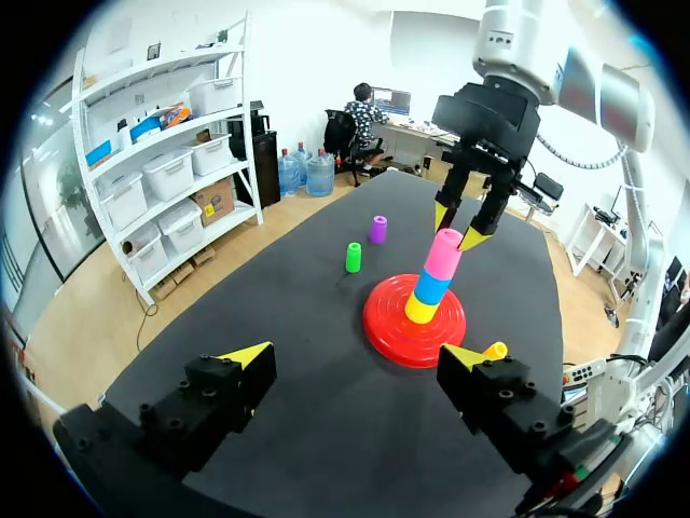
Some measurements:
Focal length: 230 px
Compute the depth of the spot at (x=243, y=169) in camera coordinates.
~1.516 metres
depth of the spot at (x=479, y=369)
~0.068 metres
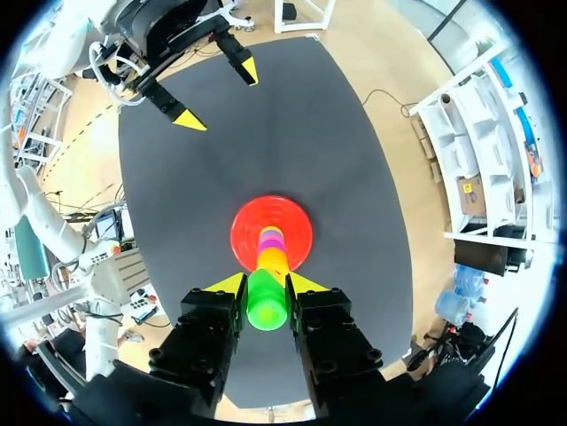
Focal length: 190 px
Compute the depth of the spot at (x=339, y=189) in camera coordinates.
~0.395 metres
depth of the spot at (x=236, y=191)
~0.393 metres
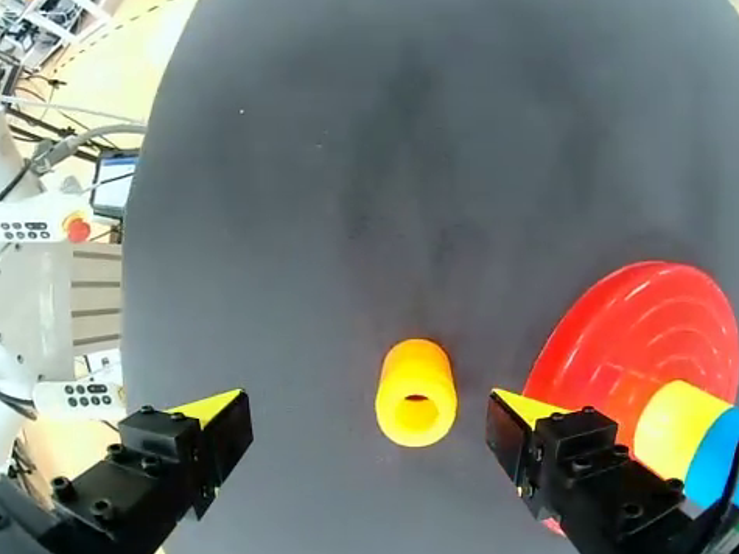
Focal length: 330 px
Compute the depth of the spot at (x=235, y=445) in camera coordinates.
~0.098 metres
depth of the spot at (x=322, y=185)
~0.158 metres
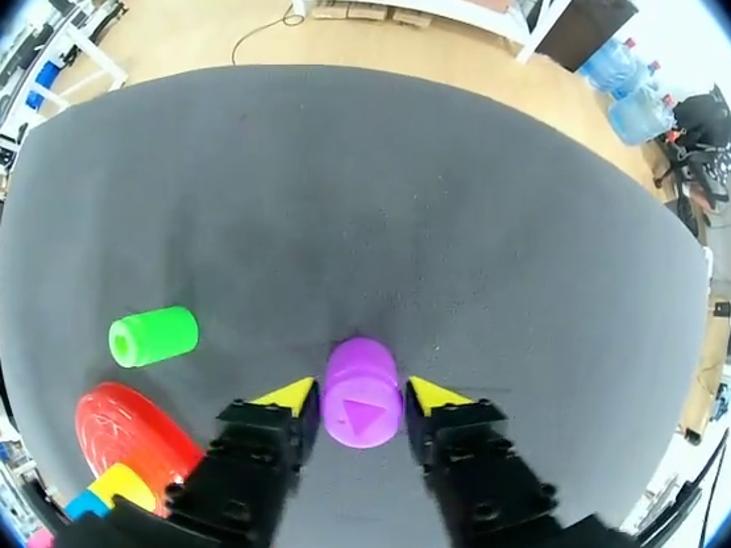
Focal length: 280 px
Compute the depth of the spot at (x=236, y=74) in camera coordinates.
~0.142 metres
depth of the spot at (x=241, y=278)
~0.139 metres
